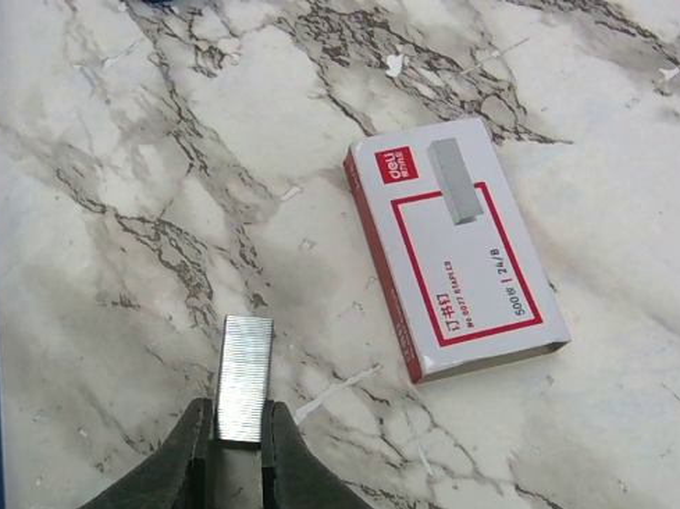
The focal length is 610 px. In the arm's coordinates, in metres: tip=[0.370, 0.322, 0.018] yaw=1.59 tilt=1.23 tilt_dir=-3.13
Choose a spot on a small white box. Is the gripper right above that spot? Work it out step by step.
Small white box: at (469, 295)
Where the gripper would land: (245, 418)
Error right in the picture: about 0.057 m
Error up in the picture: about 0.029 m
Picture right, in the arm's axes = (cos(yaw), sin(yaw)) = (cos(1.59), sin(1.59)) = (-0.019, 1.000)
Picture up, in the arm's axes = (-sin(yaw), cos(yaw)) = (-1.000, -0.019)
Move = error right * picture right + error up * picture up = 0.057 * (-0.019, 1.000) + 0.029 * (-1.000, -0.019) = (-0.030, 0.056) m
New position = tip + move = (0.370, 0.322) + (-0.030, 0.056) = (0.340, 0.378) m
Distance to move = sqrt((-0.030)^2 + 0.056^2) = 0.064 m
Lined up (within 0.02 m)? 0.064 >= 0.02, so no
